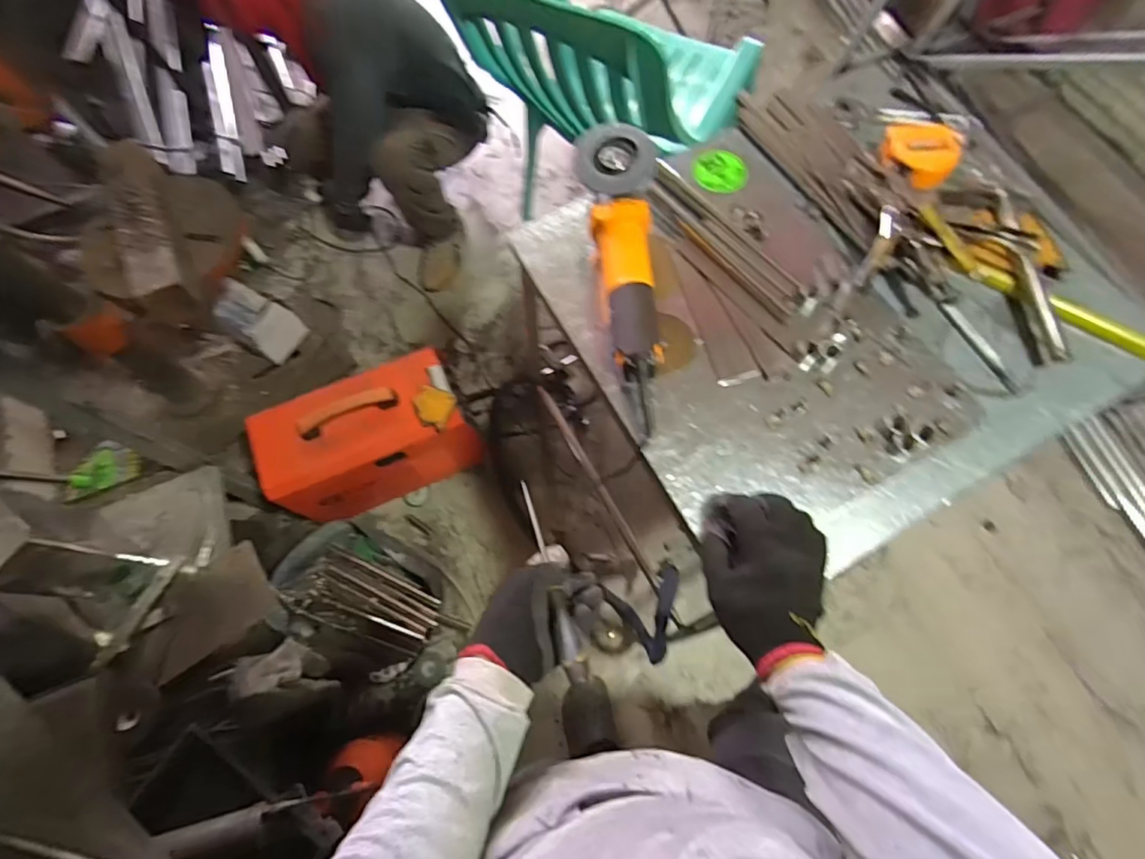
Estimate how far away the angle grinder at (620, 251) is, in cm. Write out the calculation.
Edge pixels: (601, 125), (633, 379)
Actual span ~ 30.4 cm
Span in pixels = sqrt((633 - 601)**2 + (379 - 125)**2) = 256 px
Focal length ~ 560 px
Distance = focal length * actual span / span in pixels = 560 * 30.4 / 256 = 66.5 cm
